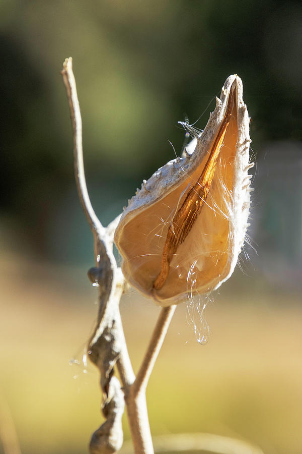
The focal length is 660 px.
The physical width of the dry plant stem at (153, 349) comes out to 0.4 cm.
The longest visible dimension of the milkweed seed pod at (193, 210) is 8.1 cm.
The length of the dry plant stem at (153, 349) is about 3.7 cm.
